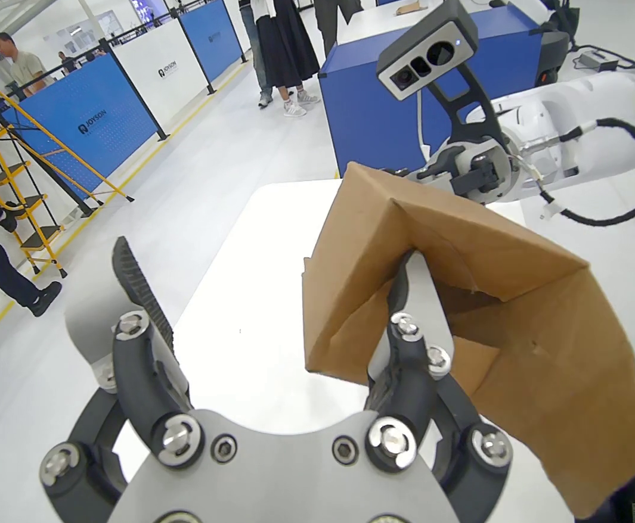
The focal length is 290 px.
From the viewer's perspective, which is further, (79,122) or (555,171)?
(79,122)

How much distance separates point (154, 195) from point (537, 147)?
8.951 ft

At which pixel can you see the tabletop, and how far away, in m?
[244,311], 0.524 m

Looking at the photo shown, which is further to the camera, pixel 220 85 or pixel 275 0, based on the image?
pixel 220 85

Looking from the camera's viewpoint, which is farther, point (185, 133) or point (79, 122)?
point (185, 133)

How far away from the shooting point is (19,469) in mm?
1039

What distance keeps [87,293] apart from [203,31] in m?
5.083

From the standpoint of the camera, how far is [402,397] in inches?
3.00

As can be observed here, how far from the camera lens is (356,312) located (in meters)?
0.134

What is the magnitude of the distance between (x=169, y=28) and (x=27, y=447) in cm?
435.3

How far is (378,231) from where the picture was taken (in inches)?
4.58

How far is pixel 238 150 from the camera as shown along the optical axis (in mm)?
2509

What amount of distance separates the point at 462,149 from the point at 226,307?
46.4 centimetres

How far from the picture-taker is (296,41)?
7.463 ft

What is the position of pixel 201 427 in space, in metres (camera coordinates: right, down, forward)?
(-0.025, 0.037, 0.060)

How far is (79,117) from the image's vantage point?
91.37 inches

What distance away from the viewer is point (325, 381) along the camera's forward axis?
41.5cm

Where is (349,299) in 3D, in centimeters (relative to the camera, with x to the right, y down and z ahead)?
(1.4, 1.7, 13.1)
